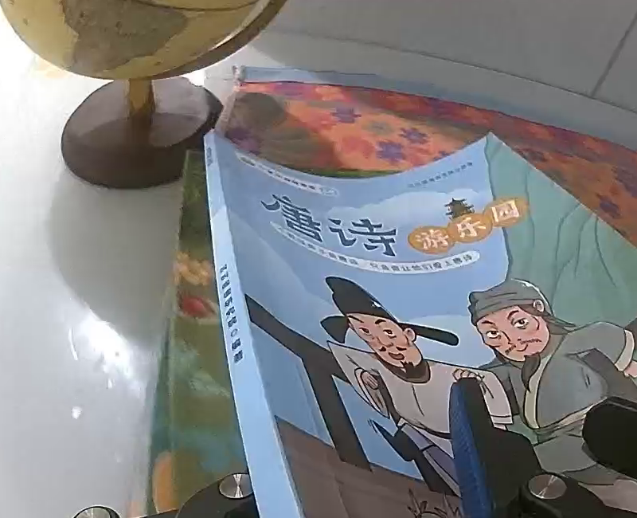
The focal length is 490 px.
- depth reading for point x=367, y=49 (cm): 51.0
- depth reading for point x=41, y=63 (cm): 41.8
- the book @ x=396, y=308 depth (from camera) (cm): 16.5
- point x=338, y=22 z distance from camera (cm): 50.0
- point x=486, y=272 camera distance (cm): 18.3
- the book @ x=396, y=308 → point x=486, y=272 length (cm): 4.4
